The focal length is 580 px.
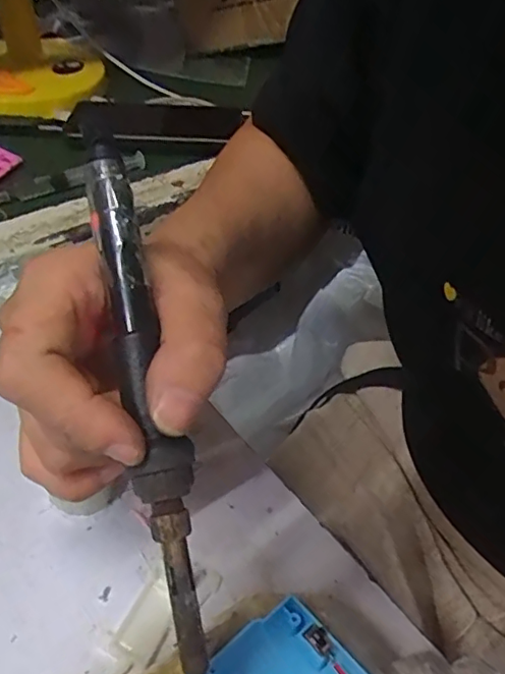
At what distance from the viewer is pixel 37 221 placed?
1.448 ft

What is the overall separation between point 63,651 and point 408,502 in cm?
21.1

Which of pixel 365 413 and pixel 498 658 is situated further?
pixel 365 413

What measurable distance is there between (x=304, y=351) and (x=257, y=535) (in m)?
0.508

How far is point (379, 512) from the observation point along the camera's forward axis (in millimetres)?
352

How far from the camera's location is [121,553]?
0.272m

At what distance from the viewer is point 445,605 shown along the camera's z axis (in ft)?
1.052

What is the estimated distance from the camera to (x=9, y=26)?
59.9cm

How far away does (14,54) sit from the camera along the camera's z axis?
0.636 metres

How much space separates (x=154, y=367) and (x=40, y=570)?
147mm

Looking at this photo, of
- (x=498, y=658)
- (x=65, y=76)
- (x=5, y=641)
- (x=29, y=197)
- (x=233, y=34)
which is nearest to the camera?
(x=5, y=641)

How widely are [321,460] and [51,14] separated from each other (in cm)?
66.3

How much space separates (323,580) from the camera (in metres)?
0.265

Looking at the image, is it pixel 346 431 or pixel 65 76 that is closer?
pixel 346 431

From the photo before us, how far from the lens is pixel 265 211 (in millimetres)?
335

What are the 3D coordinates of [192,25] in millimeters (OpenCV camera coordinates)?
(-73, -380, 715)

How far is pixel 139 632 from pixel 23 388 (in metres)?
0.139

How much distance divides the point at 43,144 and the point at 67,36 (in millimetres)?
316

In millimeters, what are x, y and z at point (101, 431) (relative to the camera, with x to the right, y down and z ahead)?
(-44, 27, 165)

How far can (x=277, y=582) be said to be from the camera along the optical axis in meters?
0.263

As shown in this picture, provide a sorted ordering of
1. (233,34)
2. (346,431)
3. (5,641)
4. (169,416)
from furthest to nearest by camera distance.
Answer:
(233,34), (346,431), (5,641), (169,416)

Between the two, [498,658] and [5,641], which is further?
[498,658]

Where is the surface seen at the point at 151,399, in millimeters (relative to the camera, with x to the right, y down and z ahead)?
(-31, 19, 175)
